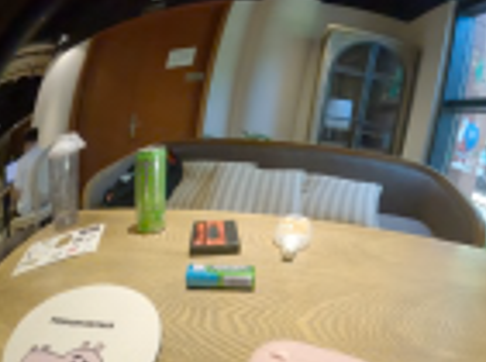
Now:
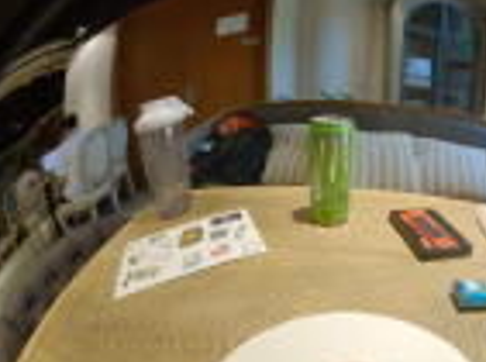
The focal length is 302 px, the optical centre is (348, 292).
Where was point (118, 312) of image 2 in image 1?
[9, 283]
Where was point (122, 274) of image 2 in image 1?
[20, 262]
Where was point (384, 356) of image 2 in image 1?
[107, 310]
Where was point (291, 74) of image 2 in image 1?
[223, 112]
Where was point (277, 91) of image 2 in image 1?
[207, 128]
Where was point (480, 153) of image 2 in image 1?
[372, 187]
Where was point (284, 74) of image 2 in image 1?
[217, 111]
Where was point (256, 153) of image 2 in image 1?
hidden
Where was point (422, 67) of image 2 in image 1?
[343, 108]
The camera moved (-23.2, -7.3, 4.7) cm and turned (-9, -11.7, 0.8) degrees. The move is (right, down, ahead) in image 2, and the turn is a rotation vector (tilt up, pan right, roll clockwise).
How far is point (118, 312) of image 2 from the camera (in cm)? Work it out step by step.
Match in image 1: (9, 283)
Lens distortion: too large to triangulate
Estimated depth: about 27.2 cm
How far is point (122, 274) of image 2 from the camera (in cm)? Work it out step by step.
Match in image 1: (20, 262)
Lens distortion: too large to triangulate
Estimated depth: about 32.5 cm
